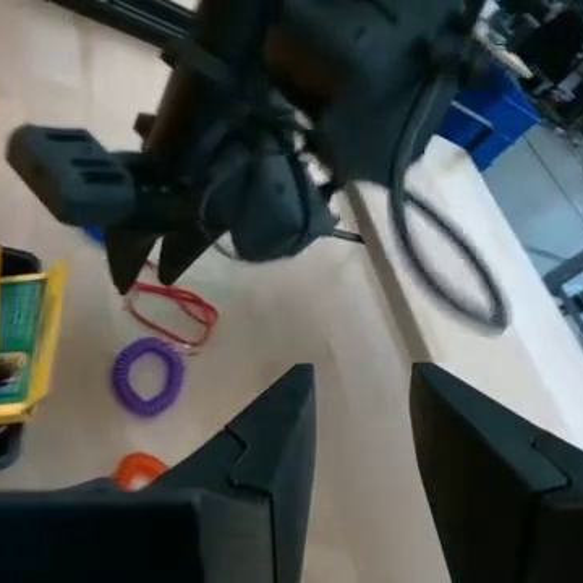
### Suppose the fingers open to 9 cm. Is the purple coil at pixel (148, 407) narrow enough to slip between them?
Yes.

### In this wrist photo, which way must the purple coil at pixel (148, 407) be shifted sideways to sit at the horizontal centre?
Right.

